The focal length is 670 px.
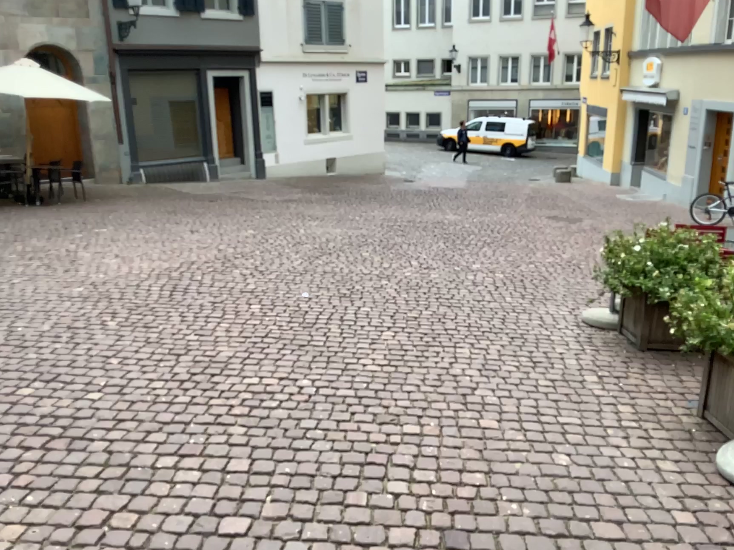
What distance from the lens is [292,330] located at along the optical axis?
4834mm

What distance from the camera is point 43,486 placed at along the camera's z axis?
8.83ft

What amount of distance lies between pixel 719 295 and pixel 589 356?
4.47ft

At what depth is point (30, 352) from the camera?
13.6 feet

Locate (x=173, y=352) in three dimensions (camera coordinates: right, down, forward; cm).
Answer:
(-122, 50, 425)

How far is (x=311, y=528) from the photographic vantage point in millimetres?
2477

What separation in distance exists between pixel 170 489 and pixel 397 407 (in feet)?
4.28

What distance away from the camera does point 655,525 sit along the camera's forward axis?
2572 mm

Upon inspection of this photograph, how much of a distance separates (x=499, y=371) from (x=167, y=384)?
1.98 m

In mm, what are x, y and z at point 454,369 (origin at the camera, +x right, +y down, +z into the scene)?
(552, 590, 4188)

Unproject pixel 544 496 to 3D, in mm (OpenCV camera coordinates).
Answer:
(729, 912, 2747)

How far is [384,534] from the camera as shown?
245 centimetres

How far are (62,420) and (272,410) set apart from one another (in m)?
1.01

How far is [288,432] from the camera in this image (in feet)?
10.6

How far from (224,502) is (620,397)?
234 cm

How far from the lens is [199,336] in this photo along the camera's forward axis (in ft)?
15.1

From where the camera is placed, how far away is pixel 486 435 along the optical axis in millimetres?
3273
